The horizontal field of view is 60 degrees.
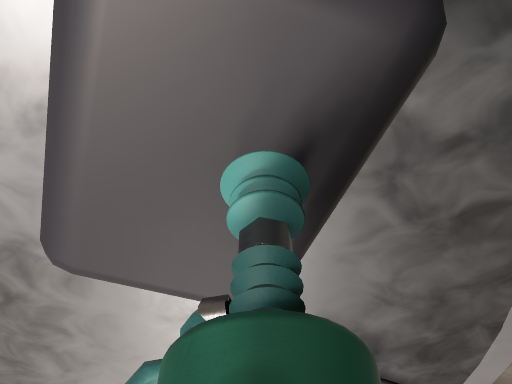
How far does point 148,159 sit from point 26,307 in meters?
0.472

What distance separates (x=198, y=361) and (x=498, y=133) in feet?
1.146

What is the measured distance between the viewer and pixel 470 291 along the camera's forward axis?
481mm

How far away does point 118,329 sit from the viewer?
21.02 inches

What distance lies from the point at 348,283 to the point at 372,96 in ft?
1.290

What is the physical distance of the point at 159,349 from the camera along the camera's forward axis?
564mm

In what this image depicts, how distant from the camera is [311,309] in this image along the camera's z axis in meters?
0.504

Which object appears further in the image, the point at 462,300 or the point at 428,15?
the point at 462,300

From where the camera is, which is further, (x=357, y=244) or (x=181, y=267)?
(x=357, y=244)

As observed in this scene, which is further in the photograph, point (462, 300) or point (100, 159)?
point (462, 300)

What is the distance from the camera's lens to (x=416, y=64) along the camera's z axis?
0.101 metres

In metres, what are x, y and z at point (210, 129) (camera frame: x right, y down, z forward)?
(-0.011, -0.016, 0.111)

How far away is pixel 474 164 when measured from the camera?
367 millimetres

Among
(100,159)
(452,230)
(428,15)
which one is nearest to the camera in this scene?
(428,15)

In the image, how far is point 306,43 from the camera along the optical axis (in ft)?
0.316

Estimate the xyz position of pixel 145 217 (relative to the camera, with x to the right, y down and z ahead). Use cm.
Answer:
(-3.3, 0.8, 13.2)

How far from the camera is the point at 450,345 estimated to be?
55.4 centimetres

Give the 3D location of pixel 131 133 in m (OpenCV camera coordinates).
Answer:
(-0.031, -0.015, 0.112)

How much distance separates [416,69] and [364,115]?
15mm

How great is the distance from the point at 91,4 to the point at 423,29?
0.232 feet

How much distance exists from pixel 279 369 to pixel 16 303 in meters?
0.524

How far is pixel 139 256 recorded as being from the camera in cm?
14.3

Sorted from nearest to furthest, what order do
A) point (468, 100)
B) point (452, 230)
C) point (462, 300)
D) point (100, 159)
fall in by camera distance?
1. point (100, 159)
2. point (468, 100)
3. point (452, 230)
4. point (462, 300)
